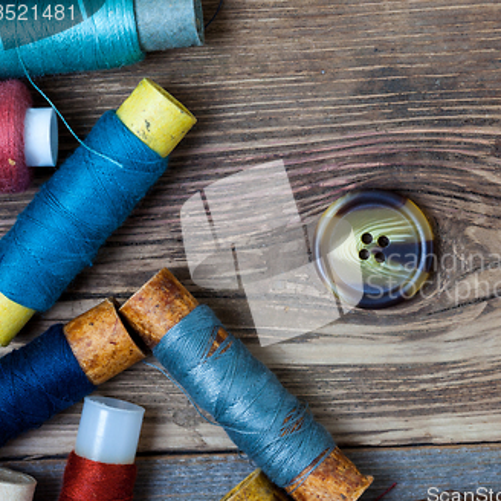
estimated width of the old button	0.027m
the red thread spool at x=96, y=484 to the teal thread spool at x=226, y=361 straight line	0.038m
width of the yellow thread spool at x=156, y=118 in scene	0.014m
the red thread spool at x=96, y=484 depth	0.167m
